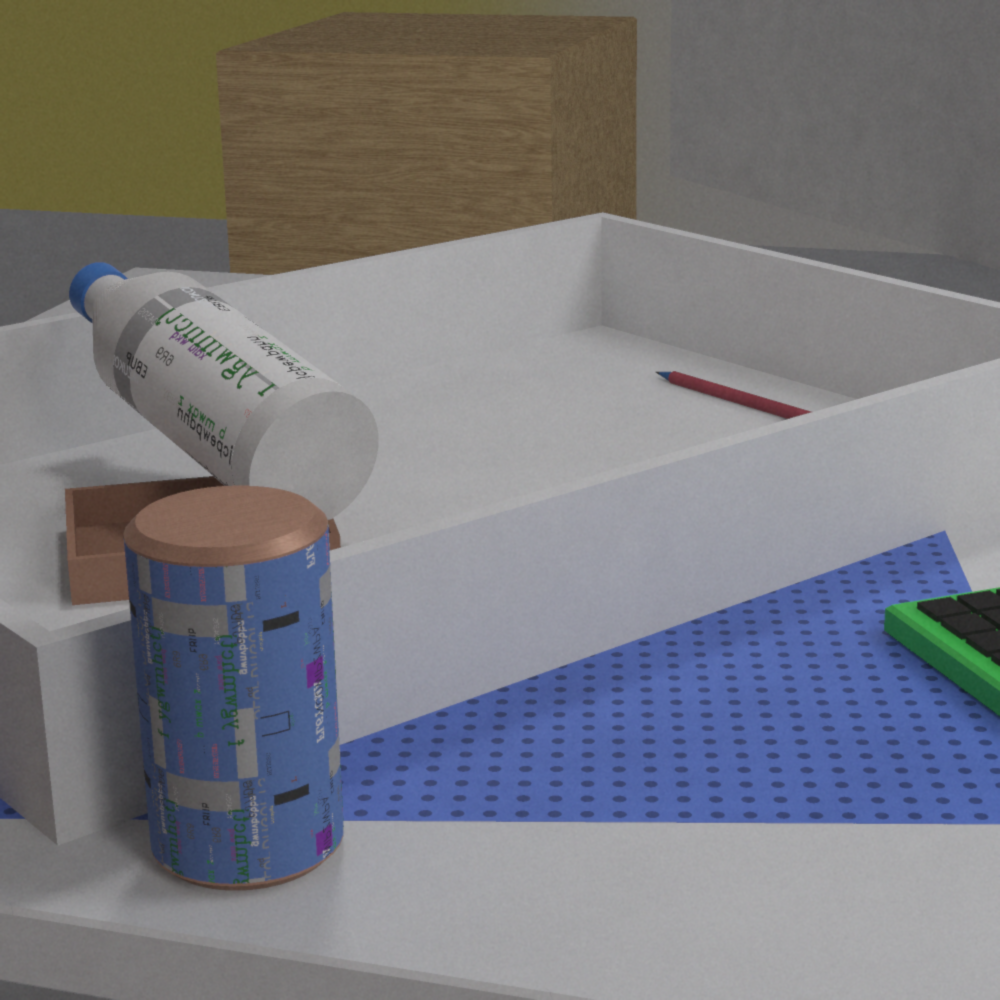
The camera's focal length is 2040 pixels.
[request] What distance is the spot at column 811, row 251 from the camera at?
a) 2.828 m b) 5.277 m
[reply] b)
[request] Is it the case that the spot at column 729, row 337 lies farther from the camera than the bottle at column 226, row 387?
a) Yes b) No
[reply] a)
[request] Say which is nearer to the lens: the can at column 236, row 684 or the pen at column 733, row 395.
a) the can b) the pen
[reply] a)
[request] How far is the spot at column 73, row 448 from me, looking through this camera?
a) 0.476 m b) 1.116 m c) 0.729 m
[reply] b)
